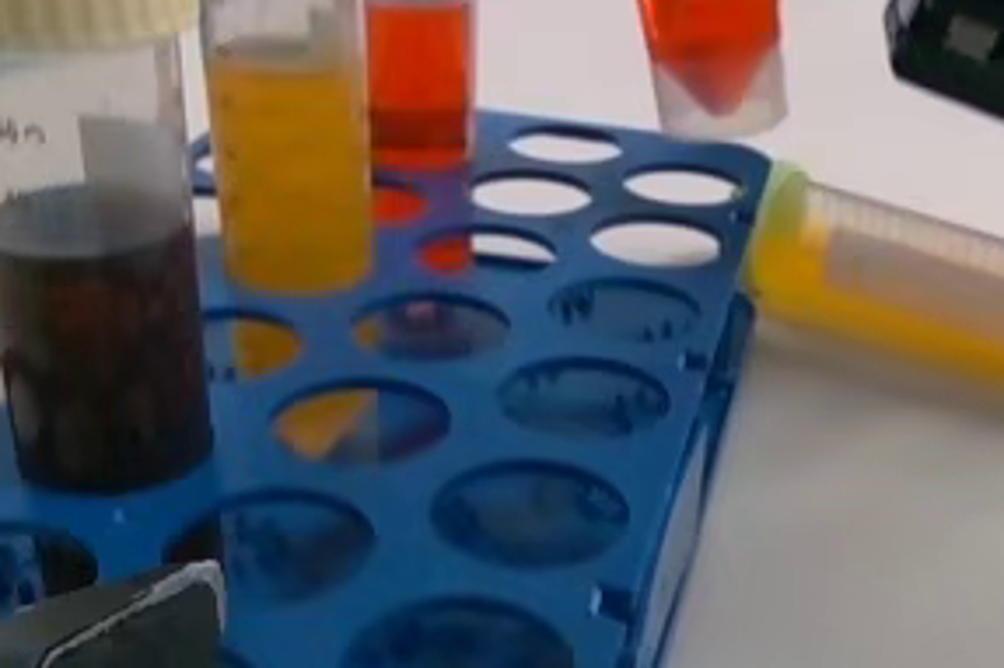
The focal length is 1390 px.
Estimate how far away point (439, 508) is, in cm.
20.1
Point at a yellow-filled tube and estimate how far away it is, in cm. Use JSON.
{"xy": [879, 278], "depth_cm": 34.3}
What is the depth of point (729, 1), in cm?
28.0
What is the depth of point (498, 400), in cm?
22.8
